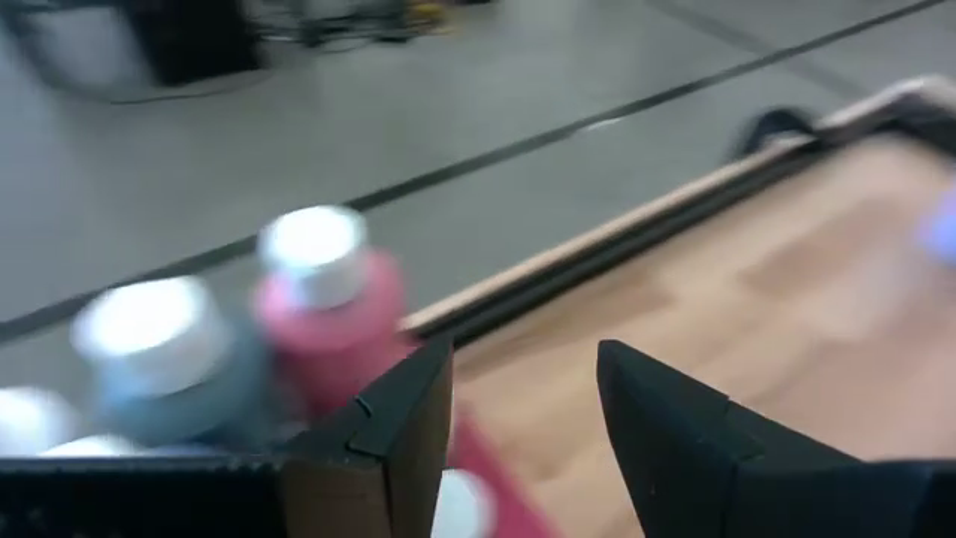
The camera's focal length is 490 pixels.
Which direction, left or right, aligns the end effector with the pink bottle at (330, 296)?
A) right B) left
B) left
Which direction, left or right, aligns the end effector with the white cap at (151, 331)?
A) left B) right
A) left
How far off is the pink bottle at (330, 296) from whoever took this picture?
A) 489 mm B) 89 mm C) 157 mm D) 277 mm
C) 157 mm
